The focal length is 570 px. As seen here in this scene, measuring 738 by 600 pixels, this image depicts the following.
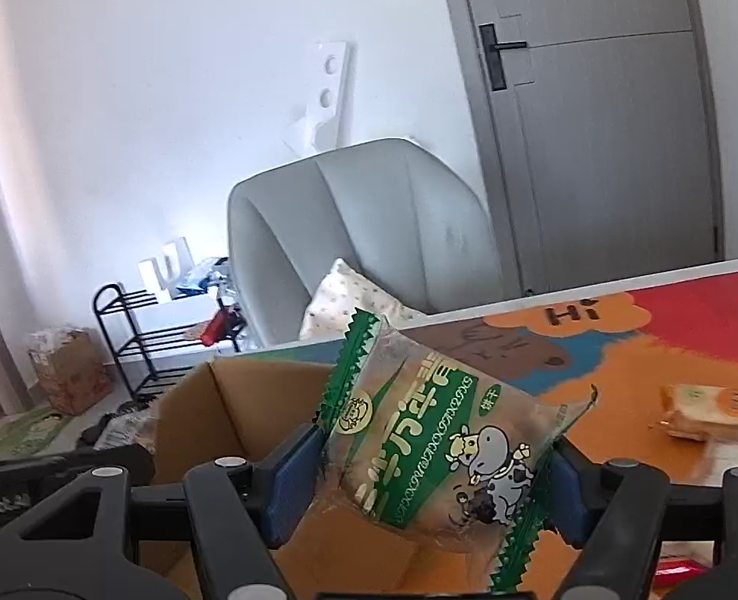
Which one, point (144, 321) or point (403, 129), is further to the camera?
point (144, 321)

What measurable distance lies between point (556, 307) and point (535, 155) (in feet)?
4.749

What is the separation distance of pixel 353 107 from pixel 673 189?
1.183 m

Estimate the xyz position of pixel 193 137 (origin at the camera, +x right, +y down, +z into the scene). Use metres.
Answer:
(-0.675, -0.612, 2.025)

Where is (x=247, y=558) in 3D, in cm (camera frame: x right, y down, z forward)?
(-1.6, 3.3, 6.7)

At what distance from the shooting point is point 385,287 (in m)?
1.020

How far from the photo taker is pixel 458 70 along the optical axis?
5.862 feet

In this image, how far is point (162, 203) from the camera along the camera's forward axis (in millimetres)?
2155

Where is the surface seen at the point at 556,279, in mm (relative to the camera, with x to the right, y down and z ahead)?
(685, -78, 2008)

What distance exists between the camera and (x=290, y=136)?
6.361 ft

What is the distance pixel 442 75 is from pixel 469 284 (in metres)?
1.082

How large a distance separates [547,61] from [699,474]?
1760 millimetres

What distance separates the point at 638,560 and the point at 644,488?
2.4 cm

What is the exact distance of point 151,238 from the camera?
2220 millimetres

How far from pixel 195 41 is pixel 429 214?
4.620ft

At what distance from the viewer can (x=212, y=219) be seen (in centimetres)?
214.1

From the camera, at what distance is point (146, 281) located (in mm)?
1976

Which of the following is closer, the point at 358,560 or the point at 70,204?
the point at 358,560

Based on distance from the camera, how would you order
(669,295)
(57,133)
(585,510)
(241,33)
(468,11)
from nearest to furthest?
(585,510) < (669,295) < (468,11) < (241,33) < (57,133)

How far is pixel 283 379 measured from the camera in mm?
343

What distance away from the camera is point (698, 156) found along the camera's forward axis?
173.8 cm

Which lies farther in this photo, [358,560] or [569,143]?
[569,143]

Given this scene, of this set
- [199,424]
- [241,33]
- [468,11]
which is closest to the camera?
[199,424]
